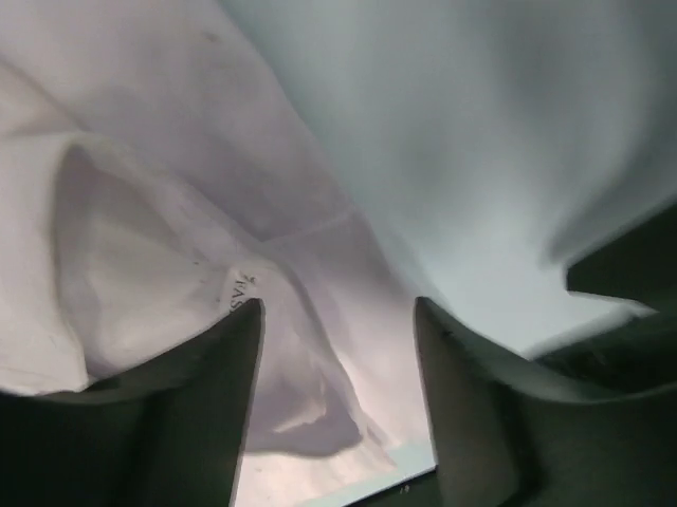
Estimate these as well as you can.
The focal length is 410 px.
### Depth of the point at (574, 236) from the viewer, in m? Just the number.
0.182

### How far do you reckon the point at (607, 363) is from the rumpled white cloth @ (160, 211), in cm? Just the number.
14.5

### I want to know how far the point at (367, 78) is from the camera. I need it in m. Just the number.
0.144

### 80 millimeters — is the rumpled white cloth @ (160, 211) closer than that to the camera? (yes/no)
No

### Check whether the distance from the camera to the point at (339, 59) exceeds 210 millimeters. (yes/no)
No

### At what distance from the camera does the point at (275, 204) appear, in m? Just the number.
0.150

